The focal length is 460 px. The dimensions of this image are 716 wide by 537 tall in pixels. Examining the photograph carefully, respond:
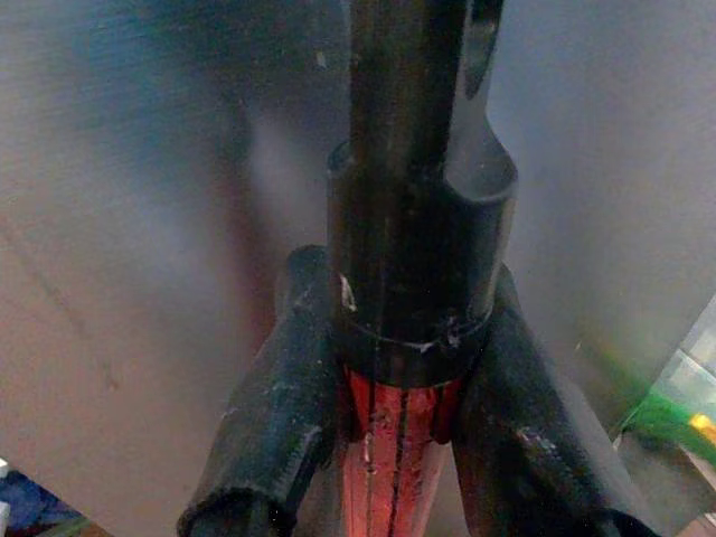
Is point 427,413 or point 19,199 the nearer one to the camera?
point 427,413

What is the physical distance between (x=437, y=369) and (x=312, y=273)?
0.104 ft

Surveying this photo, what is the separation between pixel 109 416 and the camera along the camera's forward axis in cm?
20.1

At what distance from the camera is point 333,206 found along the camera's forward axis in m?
0.06

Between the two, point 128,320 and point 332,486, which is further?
point 128,320

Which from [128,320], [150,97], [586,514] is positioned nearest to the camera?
[586,514]

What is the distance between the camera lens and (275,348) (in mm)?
68

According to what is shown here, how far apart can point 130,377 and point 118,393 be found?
11 mm

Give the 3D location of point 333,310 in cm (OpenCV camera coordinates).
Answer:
(-0.3, 0.6, 6.6)

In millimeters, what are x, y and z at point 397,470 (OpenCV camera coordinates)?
(7, 36, 81)

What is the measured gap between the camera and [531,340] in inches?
2.69

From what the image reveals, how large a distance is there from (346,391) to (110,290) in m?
0.12

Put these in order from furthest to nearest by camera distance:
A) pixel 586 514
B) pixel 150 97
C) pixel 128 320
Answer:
pixel 128 320, pixel 150 97, pixel 586 514

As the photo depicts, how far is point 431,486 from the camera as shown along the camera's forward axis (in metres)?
0.09

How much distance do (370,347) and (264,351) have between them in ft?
0.06

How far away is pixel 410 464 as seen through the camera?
3.17 inches

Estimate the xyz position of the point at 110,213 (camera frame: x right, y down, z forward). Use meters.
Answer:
(-0.077, -0.018, 0.140)

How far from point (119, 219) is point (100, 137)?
0.090 feet

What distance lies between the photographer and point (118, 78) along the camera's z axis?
0.12 meters

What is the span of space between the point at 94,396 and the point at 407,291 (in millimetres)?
185

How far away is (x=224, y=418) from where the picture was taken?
0.06 metres

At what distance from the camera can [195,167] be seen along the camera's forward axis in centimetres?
14.0

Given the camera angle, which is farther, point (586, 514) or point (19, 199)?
point (19, 199)
